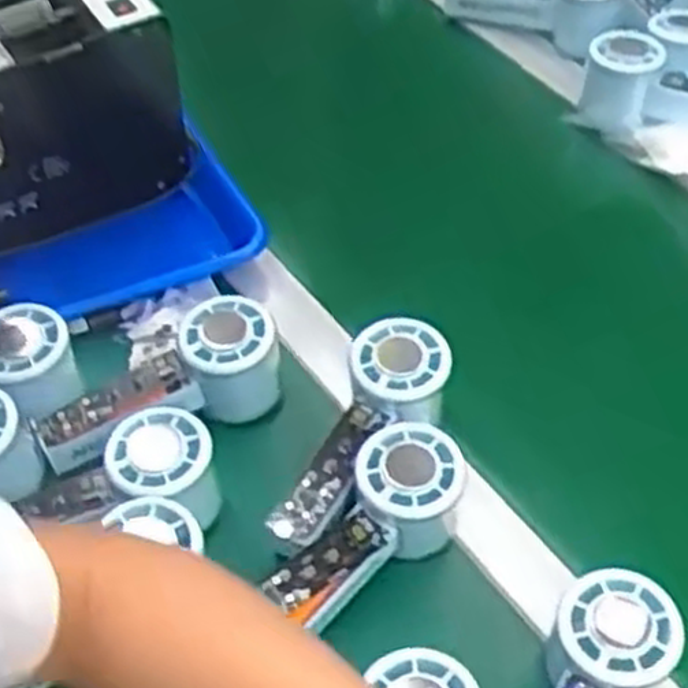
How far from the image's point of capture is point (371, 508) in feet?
1.803

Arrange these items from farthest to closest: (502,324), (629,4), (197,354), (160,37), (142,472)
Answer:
(502,324), (629,4), (160,37), (197,354), (142,472)

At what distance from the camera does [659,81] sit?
2.767 feet

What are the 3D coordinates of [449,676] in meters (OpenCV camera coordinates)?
(0.048, 0.151, 0.479)

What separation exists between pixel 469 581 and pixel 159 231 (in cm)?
34.4

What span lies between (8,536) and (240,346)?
264mm

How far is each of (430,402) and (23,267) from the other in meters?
0.305

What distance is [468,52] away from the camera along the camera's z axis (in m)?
1.043

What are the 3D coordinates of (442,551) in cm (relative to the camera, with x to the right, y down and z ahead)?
(5.5, 11.7, 59.5)

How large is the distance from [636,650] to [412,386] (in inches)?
7.29

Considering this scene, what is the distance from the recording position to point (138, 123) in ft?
2.382

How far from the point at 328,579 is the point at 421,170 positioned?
0.902 m

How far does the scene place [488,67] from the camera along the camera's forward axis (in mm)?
983

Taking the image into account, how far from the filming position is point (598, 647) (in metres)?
0.503

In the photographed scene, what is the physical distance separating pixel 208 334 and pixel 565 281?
20.99 inches

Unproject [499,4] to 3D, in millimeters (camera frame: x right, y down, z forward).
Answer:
(138, -302, 967)

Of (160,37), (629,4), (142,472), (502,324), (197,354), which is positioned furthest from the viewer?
(502,324)

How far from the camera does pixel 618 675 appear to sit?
492 mm

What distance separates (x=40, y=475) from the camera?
1.973 ft

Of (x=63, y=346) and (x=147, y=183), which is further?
(x=147, y=183)

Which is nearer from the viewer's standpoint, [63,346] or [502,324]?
[63,346]

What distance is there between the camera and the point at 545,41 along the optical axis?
924 mm
